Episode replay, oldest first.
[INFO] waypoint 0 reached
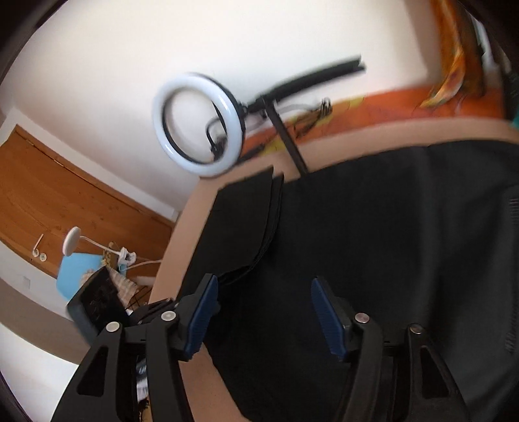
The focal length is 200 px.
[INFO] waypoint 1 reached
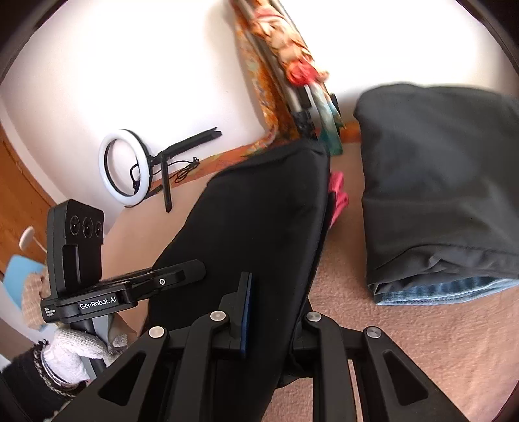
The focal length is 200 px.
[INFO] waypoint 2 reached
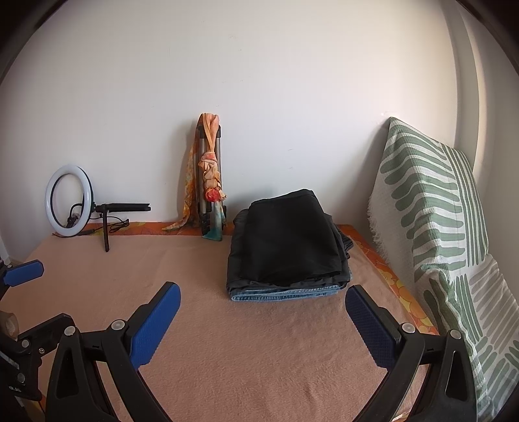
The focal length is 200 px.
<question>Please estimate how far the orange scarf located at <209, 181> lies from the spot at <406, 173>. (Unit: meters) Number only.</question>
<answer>0.555</answer>
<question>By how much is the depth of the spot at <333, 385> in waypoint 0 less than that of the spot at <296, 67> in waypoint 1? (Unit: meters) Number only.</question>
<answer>0.071</answer>
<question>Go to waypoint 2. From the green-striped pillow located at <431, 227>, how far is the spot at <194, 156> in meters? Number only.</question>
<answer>0.656</answer>
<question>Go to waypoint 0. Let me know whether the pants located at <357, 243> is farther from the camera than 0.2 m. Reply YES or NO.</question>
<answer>NO</answer>
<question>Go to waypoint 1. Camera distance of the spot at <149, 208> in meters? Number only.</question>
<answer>0.446</answer>
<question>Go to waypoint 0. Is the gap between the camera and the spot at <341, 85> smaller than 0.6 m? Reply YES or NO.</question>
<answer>YES</answer>
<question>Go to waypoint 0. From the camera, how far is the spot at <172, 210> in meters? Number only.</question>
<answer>1.647</answer>
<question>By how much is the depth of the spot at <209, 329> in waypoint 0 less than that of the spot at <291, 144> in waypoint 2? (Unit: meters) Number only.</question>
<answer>0.311</answer>
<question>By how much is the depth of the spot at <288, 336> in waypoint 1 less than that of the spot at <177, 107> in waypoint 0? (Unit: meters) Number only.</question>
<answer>0.287</answer>
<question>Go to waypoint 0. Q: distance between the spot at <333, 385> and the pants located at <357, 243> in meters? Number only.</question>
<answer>0.116</answer>
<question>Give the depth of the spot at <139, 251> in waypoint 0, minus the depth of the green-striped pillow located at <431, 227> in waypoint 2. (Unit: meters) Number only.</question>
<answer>0.921</answer>
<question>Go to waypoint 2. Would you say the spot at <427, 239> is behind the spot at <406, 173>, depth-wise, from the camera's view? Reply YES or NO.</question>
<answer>NO</answer>
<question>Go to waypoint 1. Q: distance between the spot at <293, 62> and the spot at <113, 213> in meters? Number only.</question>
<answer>1.153</answer>
